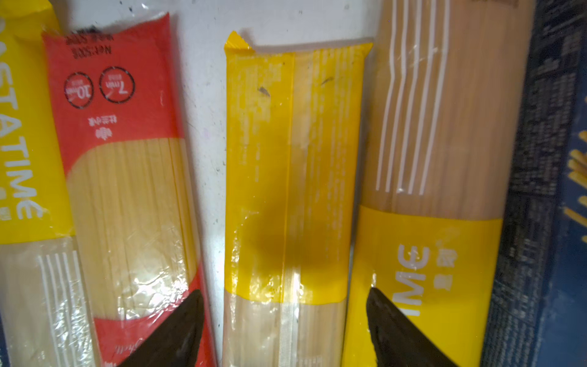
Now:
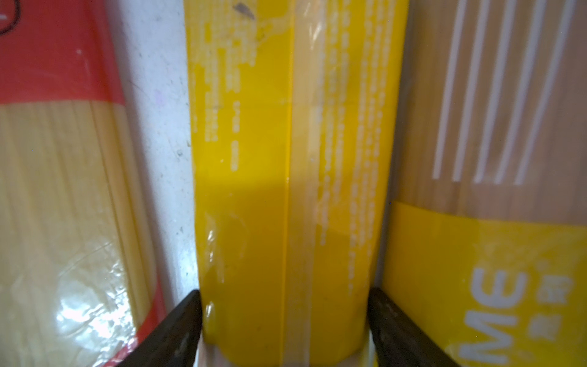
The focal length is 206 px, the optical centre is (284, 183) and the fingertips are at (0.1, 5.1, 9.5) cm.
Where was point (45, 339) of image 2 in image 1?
[134, 285]
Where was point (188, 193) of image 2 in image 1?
[222, 196]
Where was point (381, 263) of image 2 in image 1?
[352, 244]
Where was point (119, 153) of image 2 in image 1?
[182, 170]
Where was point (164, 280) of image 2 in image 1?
[204, 255]
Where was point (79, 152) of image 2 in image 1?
[160, 169]
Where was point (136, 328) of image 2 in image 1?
[187, 284]
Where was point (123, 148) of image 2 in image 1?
[184, 166]
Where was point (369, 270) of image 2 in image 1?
[339, 247]
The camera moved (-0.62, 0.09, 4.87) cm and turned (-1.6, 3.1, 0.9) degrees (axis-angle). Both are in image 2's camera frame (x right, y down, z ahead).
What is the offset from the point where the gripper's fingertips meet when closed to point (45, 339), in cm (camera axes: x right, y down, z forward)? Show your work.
In image 1: (134, 285)
Lens distortion: small
With the camera's turn undone = (134, 285) rotated by (1.6, -3.1, -0.9) degrees = (120, 284)
Shift in x = 120 - 45 = 75 px
Pixels from centre = 120 - 284 = -164 px
Depth = (focal length * move right - pixels from centre * move ahead) / shift = (206 * (-0.62) - (-164) * 4.87) / 75 = (-127.72 - (-798.68)) / 75 = 670.96 / 75 = 8.9 cm
Right of the camera ~ -10.4 cm
Down from the camera ~ 6.4 cm
From the fingertips = (right, down, depth) - fingertips = (-10.4, 6.4, 8.9) - (0.1, 5.1, 9.5) = (-10.5, 1.3, -0.6) cm
Between the fingers? no
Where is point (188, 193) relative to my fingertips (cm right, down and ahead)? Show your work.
In image 1: (222, 196)
Lens distortion: small
With the camera's turn undone = (222, 196) rotated by (1.6, -3.1, -0.9) degrees = (210, 191)
Shift in x = 210 - 188 = 22 px
Pixels from centre = 210 - 284 = -74 px
Depth = (focal length * move right - pixels from centre * move ahead) / shift = (206 * (-0.62) - (-74) * 4.87) / 22 = (-127.72 - (-360.38)) / 22 = 232.66 / 22 = 10.6 cm
Right of the camera = (x - centre x) * depth / focal length = (188 - 284) * 10.6 / 206 = -4.9 cm
Down from the camera = (y - centre y) * depth / focal length = (193 - 183) * 10.6 / 206 = 0.5 cm
From the fingertips = (right, down, depth) - fingertips = (-4.9, 0.5, 10.6) - (0.1, 5.1, 9.5) = (-5.0, -4.6, 1.1) cm
Between the fingers? no
